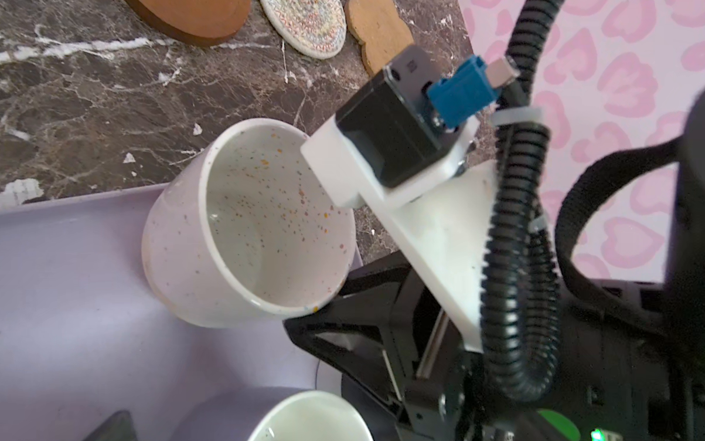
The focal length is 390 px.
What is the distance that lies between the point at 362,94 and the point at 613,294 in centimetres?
10.6

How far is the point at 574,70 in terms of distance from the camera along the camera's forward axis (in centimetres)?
63.5

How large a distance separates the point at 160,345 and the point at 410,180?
6.93 inches

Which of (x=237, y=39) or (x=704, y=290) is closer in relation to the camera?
(x=704, y=290)

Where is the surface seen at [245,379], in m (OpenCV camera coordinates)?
(-0.070, 0.095, 0.251)

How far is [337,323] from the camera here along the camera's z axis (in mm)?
183

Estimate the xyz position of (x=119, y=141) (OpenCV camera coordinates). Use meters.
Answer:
(-0.143, -0.046, 0.229)

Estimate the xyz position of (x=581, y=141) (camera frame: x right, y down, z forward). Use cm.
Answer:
(35.5, -11.6, 64.3)

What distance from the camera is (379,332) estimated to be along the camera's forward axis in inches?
6.57

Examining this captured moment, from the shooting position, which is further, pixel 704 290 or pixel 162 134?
pixel 162 134

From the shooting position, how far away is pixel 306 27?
363mm

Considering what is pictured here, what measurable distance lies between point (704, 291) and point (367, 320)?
10.6 centimetres

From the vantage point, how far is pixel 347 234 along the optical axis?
21.3cm

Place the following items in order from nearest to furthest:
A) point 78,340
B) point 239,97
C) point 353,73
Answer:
point 78,340 < point 239,97 < point 353,73

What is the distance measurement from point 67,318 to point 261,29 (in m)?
0.255

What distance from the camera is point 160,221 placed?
185 mm

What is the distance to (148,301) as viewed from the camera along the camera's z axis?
0.219 metres

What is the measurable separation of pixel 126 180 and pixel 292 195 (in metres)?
0.100

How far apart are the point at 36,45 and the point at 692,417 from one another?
0.322m

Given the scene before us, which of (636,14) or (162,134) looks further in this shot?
(636,14)

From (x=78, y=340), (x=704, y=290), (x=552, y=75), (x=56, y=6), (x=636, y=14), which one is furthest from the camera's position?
(x=552, y=75)

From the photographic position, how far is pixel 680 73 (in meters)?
0.559

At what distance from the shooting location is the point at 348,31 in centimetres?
42.3
